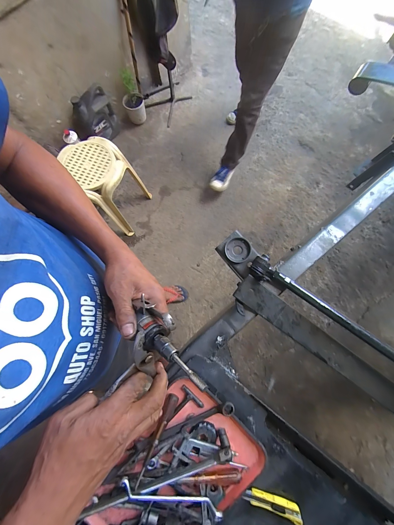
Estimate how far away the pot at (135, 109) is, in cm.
149.8
